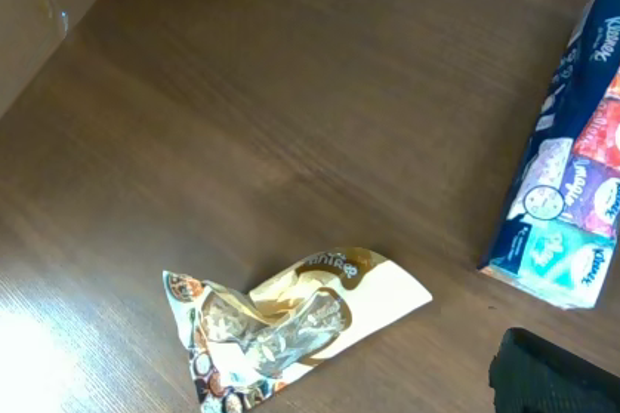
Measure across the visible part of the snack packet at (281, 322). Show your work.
Actual size ≈ 20.0 cm
Endpoints: (187, 350), (419, 282)
Size in pixels = √((419 - 187)² + (350 - 282)²) = 242 px
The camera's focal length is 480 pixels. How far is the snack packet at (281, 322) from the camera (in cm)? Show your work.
Depth = focal length × actual size / size in pixels = 480 × 20.0 / 242 = 39.7 cm
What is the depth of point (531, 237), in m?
0.356
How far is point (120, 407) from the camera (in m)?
0.446
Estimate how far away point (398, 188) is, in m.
0.447
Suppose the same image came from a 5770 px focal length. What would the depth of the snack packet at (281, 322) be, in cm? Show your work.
Depth = focal length × actual size / size in pixels = 5770 × 20.0 / 242 = 476.9 cm
